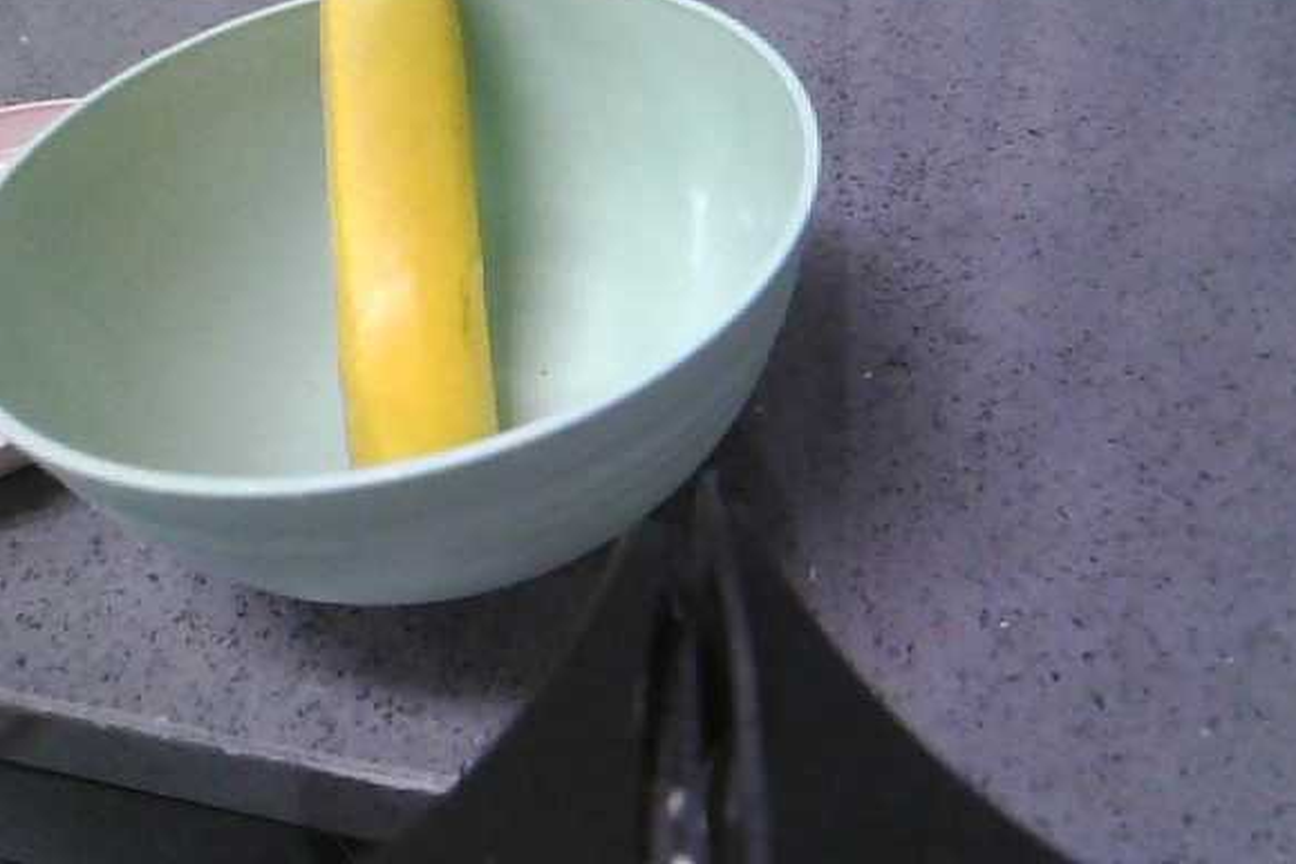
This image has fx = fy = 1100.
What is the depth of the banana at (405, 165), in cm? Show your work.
Real size ≈ 3.7 cm
Edge pixels: (330, 172), (471, 160)
Size in pixels = sqrt((471 - 330)^2 + (172 - 160)^2) = 142 px
Distance = focal length * real size / size in pixels = 1100 * 3.7 / 142 = 28.7 cm
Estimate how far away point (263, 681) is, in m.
0.269
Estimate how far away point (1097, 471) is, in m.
0.296
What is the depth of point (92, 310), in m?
0.278
